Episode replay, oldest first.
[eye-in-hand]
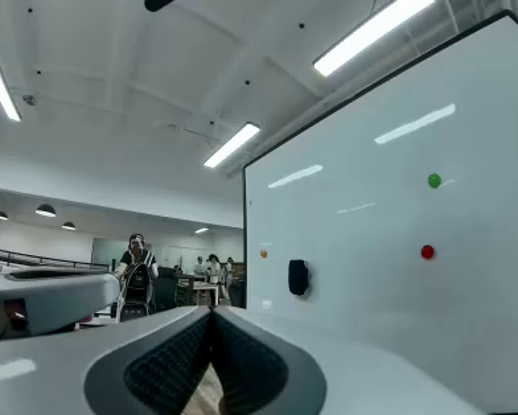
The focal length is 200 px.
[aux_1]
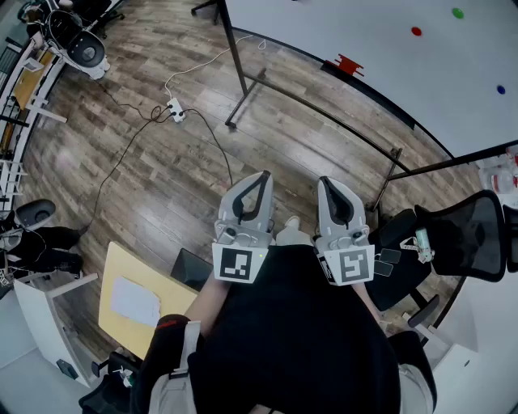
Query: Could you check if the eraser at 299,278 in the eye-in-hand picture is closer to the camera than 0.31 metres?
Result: No
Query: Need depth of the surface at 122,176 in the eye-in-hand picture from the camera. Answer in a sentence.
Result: The surface at 122,176 in the eye-in-hand picture is at a depth of 3.65 metres.
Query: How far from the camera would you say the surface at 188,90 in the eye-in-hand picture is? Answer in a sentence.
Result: The estimated depth of the surface at 188,90 in the eye-in-hand picture from the camera is 2.63 metres.
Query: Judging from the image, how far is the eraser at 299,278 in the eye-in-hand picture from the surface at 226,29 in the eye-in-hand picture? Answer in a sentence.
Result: Taking depth into account, the eraser at 299,278 in the eye-in-hand picture and the surface at 226,29 in the eye-in-hand picture are 2.55 metres apart.
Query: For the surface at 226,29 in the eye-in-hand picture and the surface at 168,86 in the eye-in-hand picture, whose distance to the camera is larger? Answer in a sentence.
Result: Seen from the camera, of the surface at 226,29 in the eye-in-hand picture and the surface at 168,86 in the eye-in-hand picture the further one is the surface at 168,86 in the eye-in-hand picture.
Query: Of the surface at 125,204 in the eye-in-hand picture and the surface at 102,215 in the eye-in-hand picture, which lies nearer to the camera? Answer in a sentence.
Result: Weighing the surface at 125,204 in the eye-in-hand picture against the surface at 102,215 in the eye-in-hand picture for camera distance, the nearer is the surface at 125,204 in the eye-in-hand picture.
